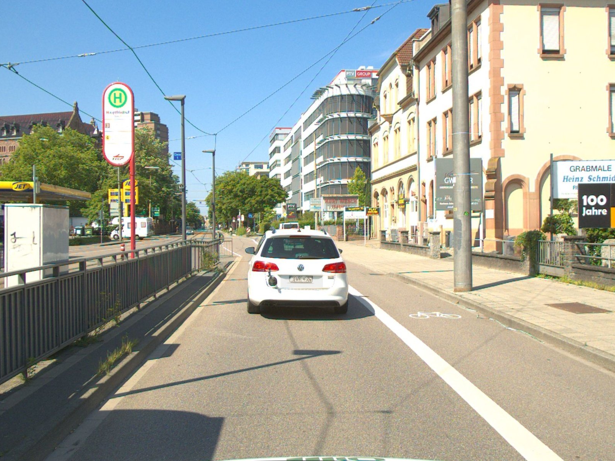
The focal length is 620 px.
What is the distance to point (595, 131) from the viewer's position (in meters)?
28.4

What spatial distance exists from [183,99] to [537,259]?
33.3 ft

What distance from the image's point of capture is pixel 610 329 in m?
8.33

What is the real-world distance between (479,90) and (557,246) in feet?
51.5

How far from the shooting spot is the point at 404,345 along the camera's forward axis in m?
7.95

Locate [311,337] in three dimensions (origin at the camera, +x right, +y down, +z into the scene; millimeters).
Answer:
(59, 1415, 8587)

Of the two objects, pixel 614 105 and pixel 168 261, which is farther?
pixel 614 105

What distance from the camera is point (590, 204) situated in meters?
15.2

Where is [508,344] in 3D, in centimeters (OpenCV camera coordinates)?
(255, 139, 793)

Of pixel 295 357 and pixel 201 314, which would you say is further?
pixel 201 314

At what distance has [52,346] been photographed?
6.20m

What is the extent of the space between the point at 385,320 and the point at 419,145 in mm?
30585

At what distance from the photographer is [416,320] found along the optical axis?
995 cm

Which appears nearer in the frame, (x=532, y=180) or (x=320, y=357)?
(x=320, y=357)

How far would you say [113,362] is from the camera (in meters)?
6.17

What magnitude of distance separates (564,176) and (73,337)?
15062 millimetres

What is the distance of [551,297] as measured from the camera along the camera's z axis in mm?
11284

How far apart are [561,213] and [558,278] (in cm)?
293

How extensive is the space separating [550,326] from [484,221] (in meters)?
19.6

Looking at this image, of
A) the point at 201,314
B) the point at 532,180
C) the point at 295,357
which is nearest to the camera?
the point at 295,357

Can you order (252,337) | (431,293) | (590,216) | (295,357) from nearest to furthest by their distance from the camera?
(295,357), (252,337), (431,293), (590,216)

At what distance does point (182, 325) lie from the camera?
9.25m

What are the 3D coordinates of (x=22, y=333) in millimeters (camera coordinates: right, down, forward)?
(-2515, 868, 5454)
